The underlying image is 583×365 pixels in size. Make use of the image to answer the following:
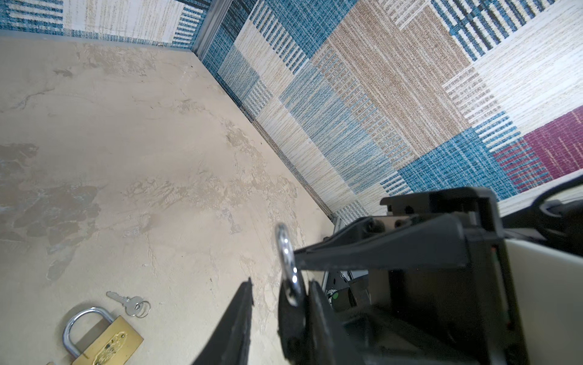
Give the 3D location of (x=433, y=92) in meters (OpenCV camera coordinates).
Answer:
(0.381, -0.193, 0.505)

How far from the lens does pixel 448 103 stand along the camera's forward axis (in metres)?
0.502

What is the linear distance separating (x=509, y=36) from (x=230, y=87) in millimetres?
714

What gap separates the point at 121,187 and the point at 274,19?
1.829 ft

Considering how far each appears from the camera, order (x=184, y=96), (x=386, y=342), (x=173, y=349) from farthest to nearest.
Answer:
(x=184, y=96) → (x=173, y=349) → (x=386, y=342)

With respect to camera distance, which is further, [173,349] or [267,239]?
[267,239]

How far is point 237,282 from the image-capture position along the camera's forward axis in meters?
0.366

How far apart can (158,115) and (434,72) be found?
0.642 meters

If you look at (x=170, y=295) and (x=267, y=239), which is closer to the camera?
(x=170, y=295)

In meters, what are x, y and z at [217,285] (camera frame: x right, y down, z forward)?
(-0.104, 0.169, 0.339)

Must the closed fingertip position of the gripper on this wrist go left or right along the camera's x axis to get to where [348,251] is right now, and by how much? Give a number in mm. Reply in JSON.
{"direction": "right", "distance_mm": 32}

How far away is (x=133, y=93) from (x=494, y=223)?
1.793 feet

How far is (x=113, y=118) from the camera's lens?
365mm

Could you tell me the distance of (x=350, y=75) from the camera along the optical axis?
56.0 cm

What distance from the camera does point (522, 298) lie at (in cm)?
9.0

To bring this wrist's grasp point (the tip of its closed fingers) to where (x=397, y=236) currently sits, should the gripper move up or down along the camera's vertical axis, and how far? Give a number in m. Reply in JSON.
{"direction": "up", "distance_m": 0.025}

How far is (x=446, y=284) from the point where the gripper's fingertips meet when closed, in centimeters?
8.2

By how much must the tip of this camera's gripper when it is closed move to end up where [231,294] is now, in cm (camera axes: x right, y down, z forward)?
(-8.1, 13.7, 25.4)

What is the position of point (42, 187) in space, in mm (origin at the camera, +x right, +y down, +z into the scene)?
(-299, 14, 257)

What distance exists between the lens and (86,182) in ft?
0.952

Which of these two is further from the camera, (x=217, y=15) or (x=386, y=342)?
(x=217, y=15)

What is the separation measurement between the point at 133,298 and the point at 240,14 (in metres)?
0.698

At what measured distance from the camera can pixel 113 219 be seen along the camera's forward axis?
0.953 ft

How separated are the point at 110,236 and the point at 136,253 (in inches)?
1.55

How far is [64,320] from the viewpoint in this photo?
217 millimetres

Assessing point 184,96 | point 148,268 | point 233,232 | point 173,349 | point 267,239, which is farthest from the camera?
point 184,96

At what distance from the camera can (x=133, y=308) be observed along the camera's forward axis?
0.843 ft
